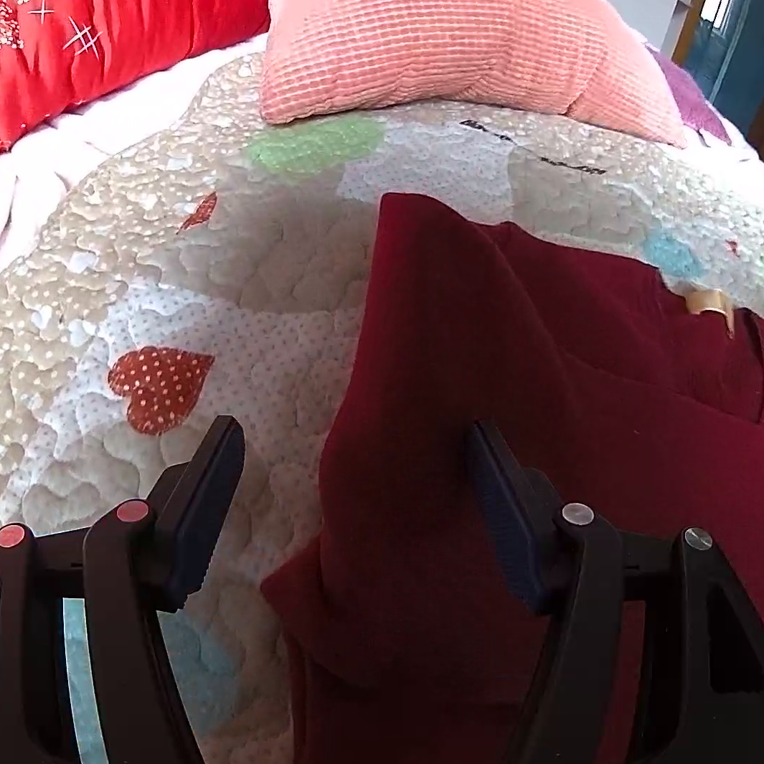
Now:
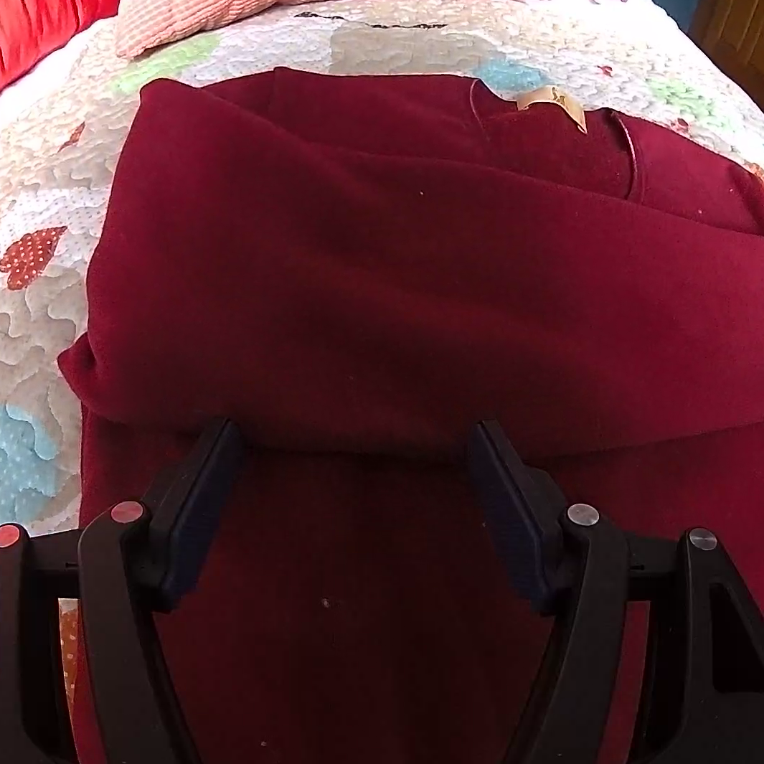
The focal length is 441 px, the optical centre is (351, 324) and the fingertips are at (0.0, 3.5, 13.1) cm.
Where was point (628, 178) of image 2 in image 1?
[762, 396]
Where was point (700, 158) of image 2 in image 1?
out of view
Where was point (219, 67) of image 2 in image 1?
[390, 172]
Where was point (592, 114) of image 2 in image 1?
[737, 316]
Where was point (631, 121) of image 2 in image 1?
[762, 325]
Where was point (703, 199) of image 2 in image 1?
out of view
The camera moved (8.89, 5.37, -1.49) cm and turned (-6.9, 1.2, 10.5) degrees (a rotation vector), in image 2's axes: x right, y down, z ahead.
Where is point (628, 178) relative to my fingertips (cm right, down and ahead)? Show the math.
Match in image 1: (762, 396)
Lens distortion: too large to triangulate
Estimated depth: about 18.7 cm
Right of the camera: about 14.3 cm
Down from the camera: about -7.5 cm
From the fingertips = (right, down, depth) - fingertips = (14.3, -7.5, 18.7) - (0.0, 3.5, 13.1) = (14.3, -11.0, 5.6) cm
Between the fingers? no
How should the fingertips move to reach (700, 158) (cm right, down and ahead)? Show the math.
Match in image 1: out of view, so can't triangulate
Estimated depth: about 19.6 cm
Right of the camera: about 21.7 cm
Down from the camera: about -10.3 cm
From the fingertips = (right, down, depth) - fingertips = (21.7, -10.3, 19.6) - (0.0, 3.5, 13.1) = (21.7, -13.8, 6.5) cm
Between the fingers? no
